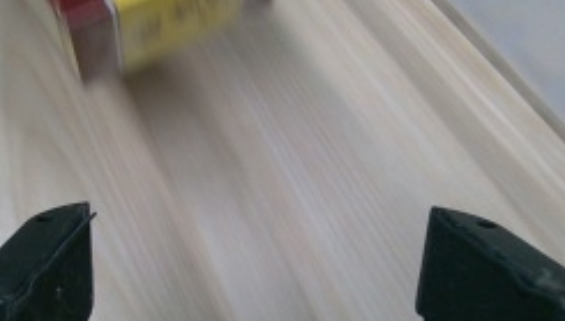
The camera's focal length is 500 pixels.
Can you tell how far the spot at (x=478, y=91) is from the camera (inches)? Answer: The distance from the camera to the spot at (x=478, y=91) is 7.4 in.
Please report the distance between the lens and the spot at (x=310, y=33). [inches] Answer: The spot at (x=310, y=33) sits 7.8 in from the camera.
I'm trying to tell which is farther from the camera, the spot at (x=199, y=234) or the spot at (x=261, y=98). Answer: Ranking the spot at (x=199, y=234) and the spot at (x=261, y=98) by depth, the farther comes out as the spot at (x=261, y=98).
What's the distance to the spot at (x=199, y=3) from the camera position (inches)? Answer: The spot at (x=199, y=3) lies at roughly 5.0 in from the camera.
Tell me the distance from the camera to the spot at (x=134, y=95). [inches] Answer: The depth of the spot at (x=134, y=95) is 6.9 in.
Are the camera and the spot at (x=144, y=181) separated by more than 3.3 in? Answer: Yes
